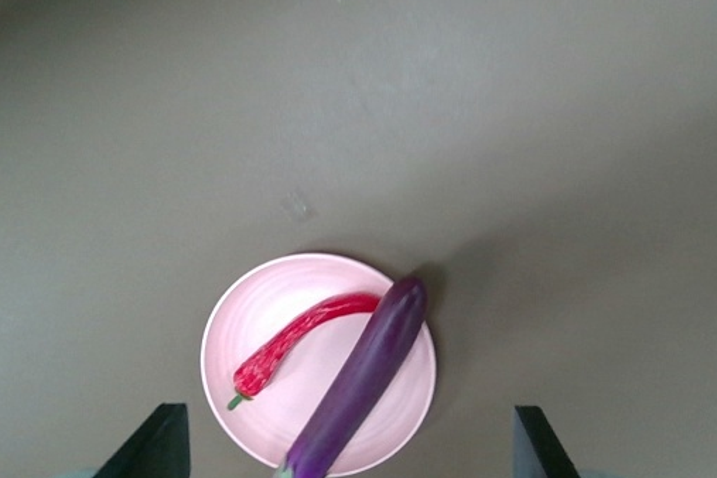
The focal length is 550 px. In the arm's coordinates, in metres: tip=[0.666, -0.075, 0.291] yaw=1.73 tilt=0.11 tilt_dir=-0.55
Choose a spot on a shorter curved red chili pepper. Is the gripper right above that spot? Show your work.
Shorter curved red chili pepper: at (279, 347)
Where the gripper would land: (400, 224)
Error right in the picture ≈ -0.102 m
Error up in the picture ≈ -0.100 m
Picture right, in the arm's axes = (cos(yaw), sin(yaw)) = (cos(1.73), sin(1.73)) = (-0.159, 0.987)
Picture up, in the arm's axes = (-sin(yaw), cos(yaw)) = (-0.987, -0.159)
Move = error right * picture right + error up * picture up = -0.102 * (-0.159, 0.987) + (-0.100) * (-0.987, -0.159) = (0.115, -0.085) m
Goal = tip + move = (0.666, -0.075) + (0.115, -0.085) = (0.781, -0.160) m
Length of the move = sqrt(0.115^2 + (-0.085)^2) = 0.143 m
Lined up (within 0.02 m)? 0.143 >= 0.02, so no
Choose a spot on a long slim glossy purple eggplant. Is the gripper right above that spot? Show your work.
Long slim glossy purple eggplant: at (350, 393)
Where the gripper would land: (400, 224)
Error right in the picture ≈ -0.038 m
Error up in the picture ≈ -0.125 m
Picture right, in the arm's axes = (cos(yaw), sin(yaw)) = (cos(1.73), sin(1.73)) = (-0.159, 0.987)
Picture up, in the arm's axes = (-sin(yaw), cos(yaw)) = (-0.987, -0.159)
Move = error right * picture right + error up * picture up = -0.038 * (-0.159, 0.987) + (-0.125) * (-0.987, -0.159) = (0.129, -0.018) m
Goal = tip + move = (0.666, -0.075) + (0.129, -0.018) = (0.795, -0.093) m
Length of the move = sqrt(0.129^2 + (-0.018)^2) = 0.130 m
Lined up (within 0.02 m)? 0.130 >= 0.02, so no
